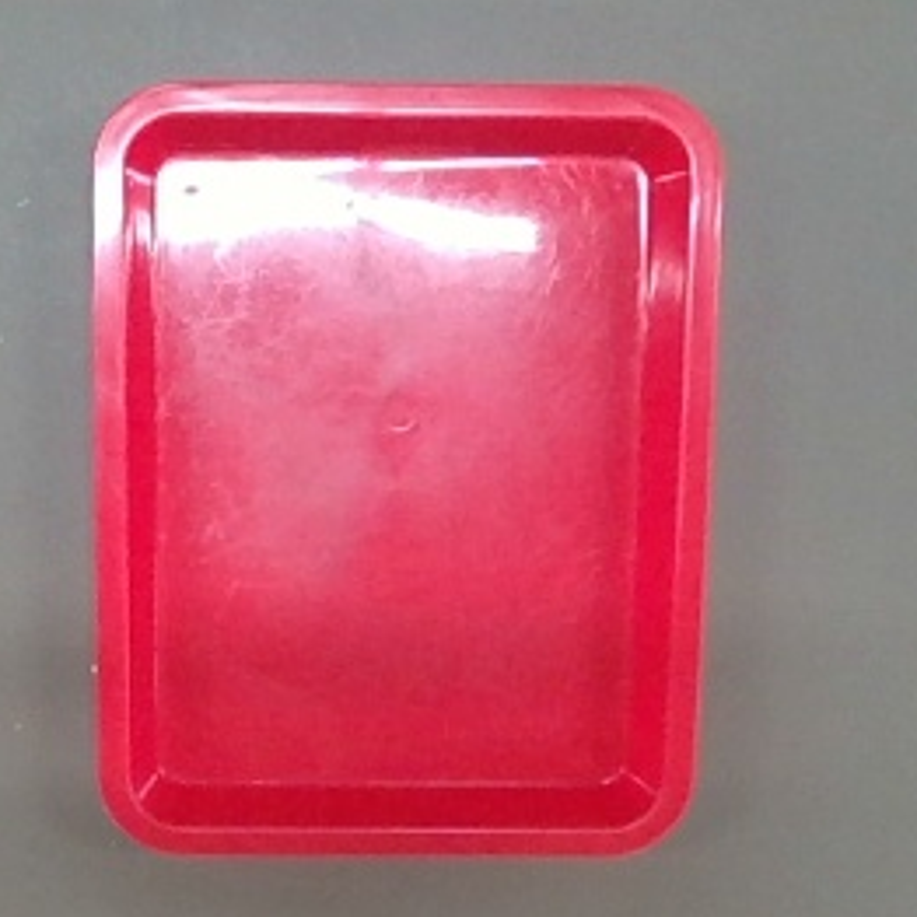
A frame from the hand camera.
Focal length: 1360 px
Let's figure out how wide the red tray at pixel (x=404, y=320) is. (Unit: millimetres) Format: JSON -> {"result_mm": 258}
What's the distance to the red tray at pixel (x=404, y=320) from the camera position, in millimetres? Format: JSON -> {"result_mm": 597}
